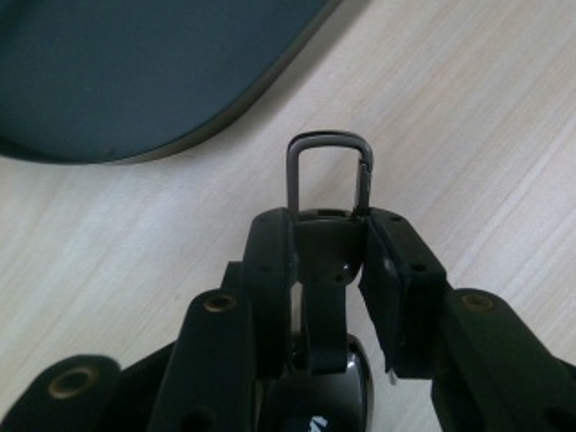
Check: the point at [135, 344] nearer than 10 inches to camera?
yes
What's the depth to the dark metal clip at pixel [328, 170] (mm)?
Its depth is about 148 millimeters.
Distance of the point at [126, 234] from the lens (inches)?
Around 5.8 inches.
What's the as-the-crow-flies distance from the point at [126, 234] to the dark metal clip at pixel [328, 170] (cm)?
Estimated: 7.9 centimeters.
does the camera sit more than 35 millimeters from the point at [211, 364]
yes
